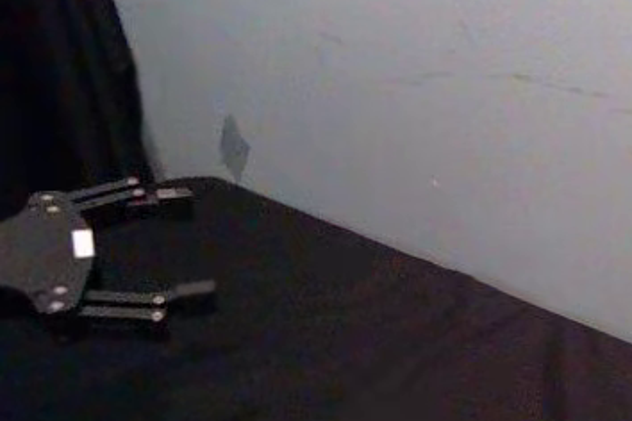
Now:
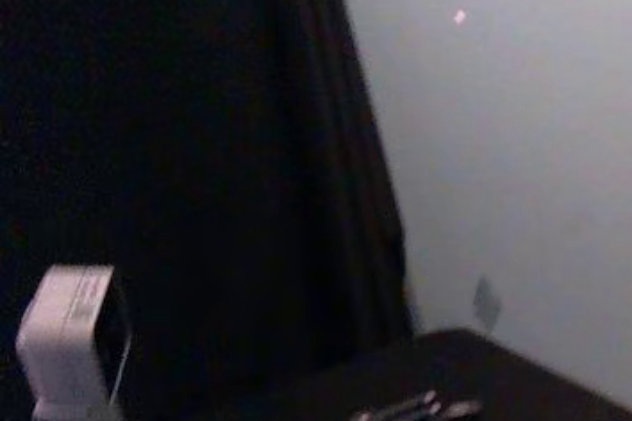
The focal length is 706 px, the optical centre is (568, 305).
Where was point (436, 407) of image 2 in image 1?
[140, 192]
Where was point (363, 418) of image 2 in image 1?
[49, 196]
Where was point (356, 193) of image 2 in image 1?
[66, 17]
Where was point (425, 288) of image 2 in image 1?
[166, 135]
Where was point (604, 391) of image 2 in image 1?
[357, 228]
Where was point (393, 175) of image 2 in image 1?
[115, 0]
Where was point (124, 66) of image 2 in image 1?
out of view
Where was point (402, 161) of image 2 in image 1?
out of view
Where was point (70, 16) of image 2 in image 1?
out of view
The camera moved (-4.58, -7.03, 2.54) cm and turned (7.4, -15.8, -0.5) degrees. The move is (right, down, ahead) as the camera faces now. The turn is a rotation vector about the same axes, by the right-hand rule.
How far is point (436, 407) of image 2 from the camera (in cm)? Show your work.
In image 1: (140, 192)
Lens distortion: small
Corrected for the turn = (140, 192) rotated by (-7.4, 15.8, 0.5) degrees = (377, 290)
Disparity in y = 290 − 407 = -117 px
Pixels from centre = 290 − 305 = -15 px
Depth = (focal length × move down − pixels from centre × move ahead) ÷ disparity = (706 × (-7.03) − (-15) × 2.54) ÷ (-117) = (-4963.18 − (-38.1)) ÷ (-117) = -4925.08 ÷ (-117) = 42.1 cm
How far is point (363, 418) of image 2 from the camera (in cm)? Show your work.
In image 1: (49, 196)
Lens distortion: too large to triangulate
Depth by eye ≈ 40.6 cm
